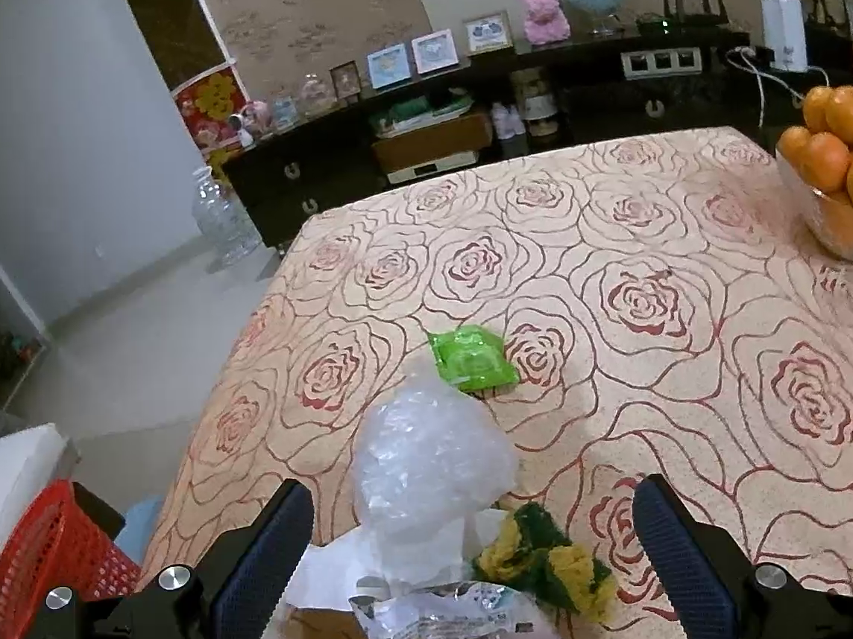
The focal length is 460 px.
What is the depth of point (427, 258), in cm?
45.5
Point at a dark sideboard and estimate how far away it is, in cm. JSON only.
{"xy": [347, 150], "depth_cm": 127.5}
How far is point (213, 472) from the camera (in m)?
0.328
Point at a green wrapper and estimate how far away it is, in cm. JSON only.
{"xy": [474, 359], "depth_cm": 31.0}
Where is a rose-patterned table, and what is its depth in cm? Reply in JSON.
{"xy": [739, 337], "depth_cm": 27.6}
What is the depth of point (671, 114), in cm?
105.9
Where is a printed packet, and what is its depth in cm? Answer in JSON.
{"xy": [455, 627], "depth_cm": 16.3}
